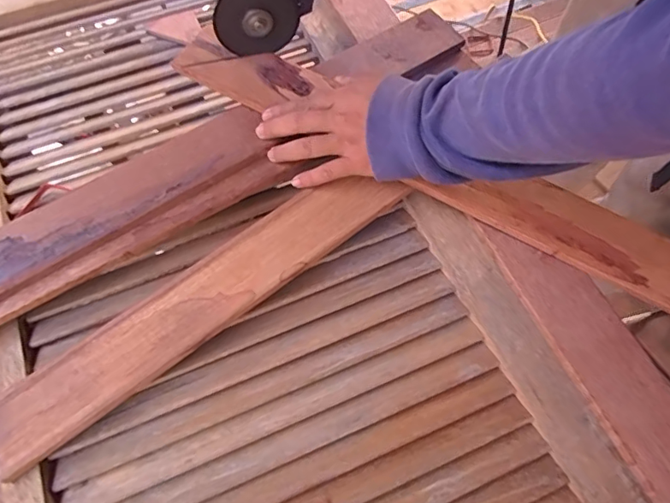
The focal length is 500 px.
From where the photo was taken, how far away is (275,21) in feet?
1.62

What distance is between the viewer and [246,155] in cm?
48.6

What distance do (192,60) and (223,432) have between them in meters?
0.37

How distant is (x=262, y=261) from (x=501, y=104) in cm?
24.2

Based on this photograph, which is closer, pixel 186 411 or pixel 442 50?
pixel 186 411

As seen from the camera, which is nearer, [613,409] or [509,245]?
[613,409]

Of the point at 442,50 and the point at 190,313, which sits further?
the point at 442,50

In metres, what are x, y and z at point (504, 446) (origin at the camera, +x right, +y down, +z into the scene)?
(0.139, 0.160, 0.411)

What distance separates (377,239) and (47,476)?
1.141 feet

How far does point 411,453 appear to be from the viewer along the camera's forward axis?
1.343 ft

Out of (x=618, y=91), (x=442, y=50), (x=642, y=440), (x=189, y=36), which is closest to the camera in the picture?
(x=618, y=91)

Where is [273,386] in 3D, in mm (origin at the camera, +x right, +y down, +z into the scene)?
(-54, 117, 433)

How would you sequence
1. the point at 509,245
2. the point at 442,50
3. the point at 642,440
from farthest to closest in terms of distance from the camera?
the point at 442,50
the point at 509,245
the point at 642,440

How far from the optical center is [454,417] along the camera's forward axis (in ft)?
1.39

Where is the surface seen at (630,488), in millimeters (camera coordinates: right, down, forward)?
(226, 182, 386)

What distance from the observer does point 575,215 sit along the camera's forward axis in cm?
46.4

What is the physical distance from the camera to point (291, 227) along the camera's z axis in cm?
46.8

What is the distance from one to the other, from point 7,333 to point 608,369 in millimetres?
520

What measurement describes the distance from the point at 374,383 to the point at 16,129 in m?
0.49

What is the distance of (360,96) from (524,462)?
1.135 ft

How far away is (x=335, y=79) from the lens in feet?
1.67

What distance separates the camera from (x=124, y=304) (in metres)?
0.47

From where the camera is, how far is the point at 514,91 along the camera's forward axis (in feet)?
1.02
